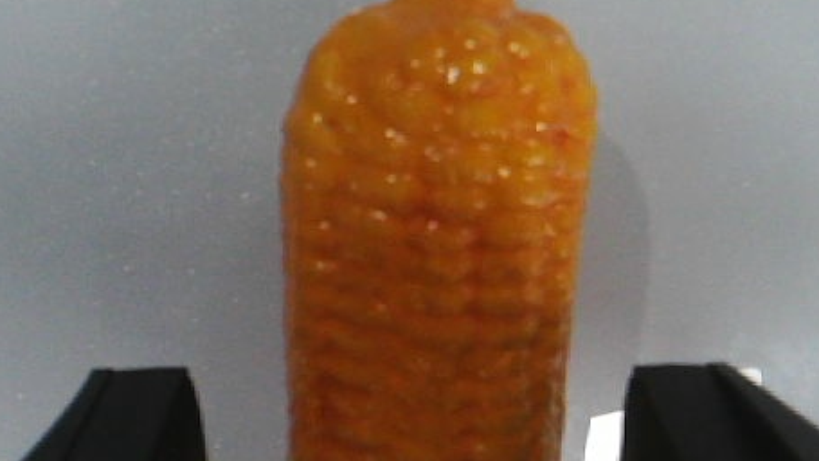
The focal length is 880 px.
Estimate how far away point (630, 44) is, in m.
0.151
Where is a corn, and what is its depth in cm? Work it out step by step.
Position in the image: (441, 119)
Opposite edges: (287, 303), (569, 319)
Apparent span = √((569 − 287)² + (319 − 303)²) = 282 px
Real span ≈ 3.9 cm
Depth = focal length × real span ÷ apparent span = 880 × 3.9 ÷ 282 = 12.2 cm
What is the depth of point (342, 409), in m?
0.122
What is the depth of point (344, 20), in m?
0.123
